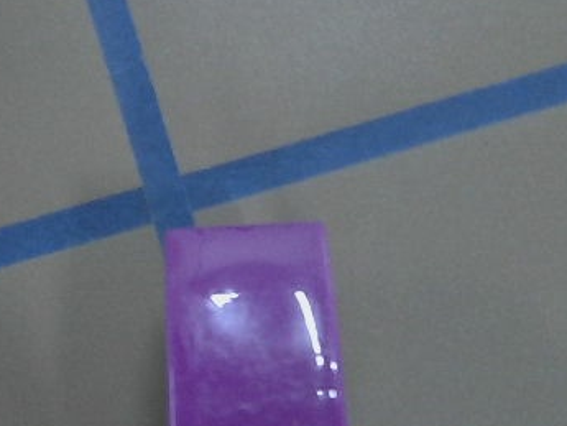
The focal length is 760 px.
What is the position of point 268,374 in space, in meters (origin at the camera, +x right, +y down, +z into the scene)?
(-0.003, 0.030, 0.141)

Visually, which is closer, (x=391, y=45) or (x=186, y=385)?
(x=186, y=385)

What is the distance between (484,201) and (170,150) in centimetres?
8.1

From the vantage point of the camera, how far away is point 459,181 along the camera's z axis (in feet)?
0.658

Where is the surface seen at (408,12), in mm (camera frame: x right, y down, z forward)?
(32, -52, 207)

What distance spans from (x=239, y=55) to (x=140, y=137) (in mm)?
33

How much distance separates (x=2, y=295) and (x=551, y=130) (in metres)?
0.146

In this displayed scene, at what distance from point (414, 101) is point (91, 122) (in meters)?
0.083

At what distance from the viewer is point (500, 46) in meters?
0.207

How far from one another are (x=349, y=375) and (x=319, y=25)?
0.090 meters

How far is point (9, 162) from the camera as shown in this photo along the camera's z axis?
0.630 feet

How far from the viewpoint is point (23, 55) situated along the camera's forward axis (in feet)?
0.646

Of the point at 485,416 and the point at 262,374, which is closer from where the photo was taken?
the point at 262,374

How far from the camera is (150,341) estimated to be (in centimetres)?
18.8

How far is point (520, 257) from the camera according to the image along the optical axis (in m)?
0.199

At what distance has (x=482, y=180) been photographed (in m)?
0.201

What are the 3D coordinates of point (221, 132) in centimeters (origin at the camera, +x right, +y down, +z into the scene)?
(-1.6, -2.1, 19.8)

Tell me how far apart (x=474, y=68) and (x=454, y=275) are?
0.054m

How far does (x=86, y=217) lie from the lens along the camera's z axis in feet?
0.627

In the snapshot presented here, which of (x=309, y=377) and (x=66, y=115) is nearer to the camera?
(x=309, y=377)

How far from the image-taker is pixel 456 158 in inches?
7.93
